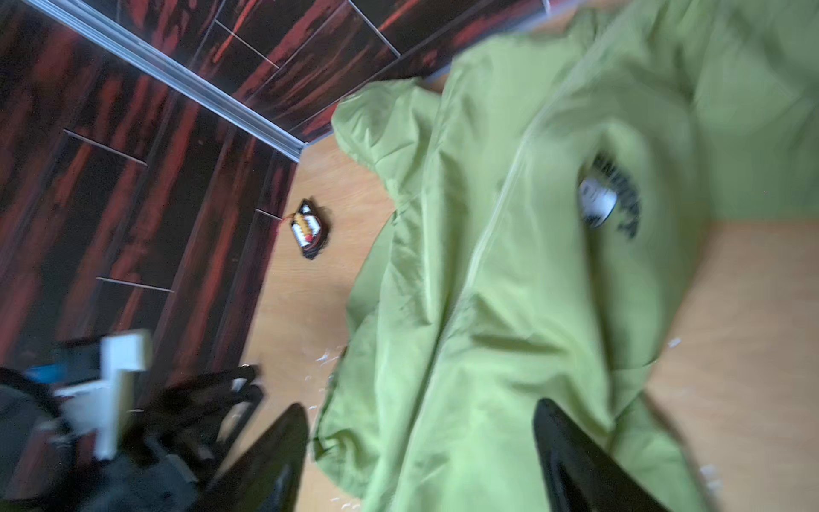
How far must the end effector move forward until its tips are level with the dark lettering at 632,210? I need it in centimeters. Looks like 12.0 centimeters.
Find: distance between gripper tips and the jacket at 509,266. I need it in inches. 7.2 inches away.
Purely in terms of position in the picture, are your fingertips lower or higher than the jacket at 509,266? The fingertips are lower in the picture.
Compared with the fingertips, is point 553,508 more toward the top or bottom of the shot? Point 553,508 is nearer the bottom of the shot than the fingertips.
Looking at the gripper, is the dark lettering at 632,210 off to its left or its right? Right!
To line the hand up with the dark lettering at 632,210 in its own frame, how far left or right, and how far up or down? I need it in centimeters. The gripper should go 14.6 centimeters to the right and 2.6 centimeters up.
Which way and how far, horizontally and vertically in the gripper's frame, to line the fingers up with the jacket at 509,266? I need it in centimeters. To line the gripper up with the jacket at 509,266 in its own frame, it should move 8.4 centimeters to the right and 3.6 centimeters down.
